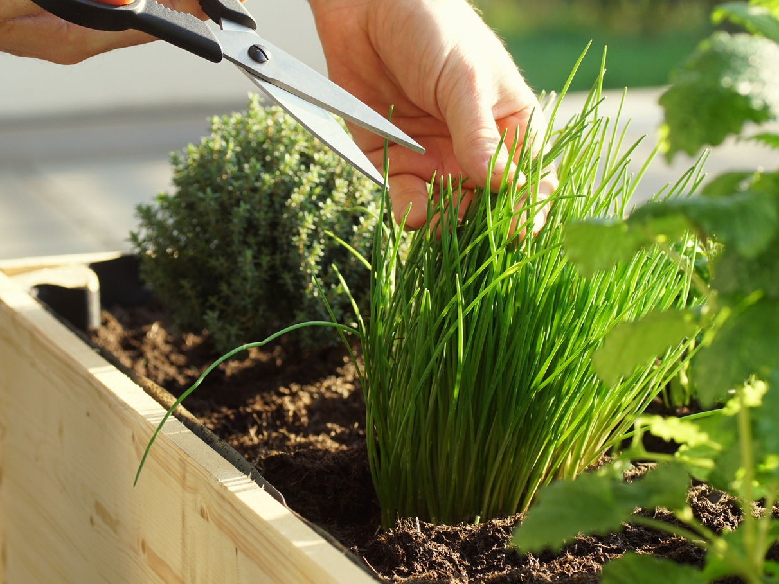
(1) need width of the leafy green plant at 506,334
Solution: about 0.185 m
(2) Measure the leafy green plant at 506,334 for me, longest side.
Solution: about 0.271 m
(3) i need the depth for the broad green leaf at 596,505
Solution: about 0.526 m
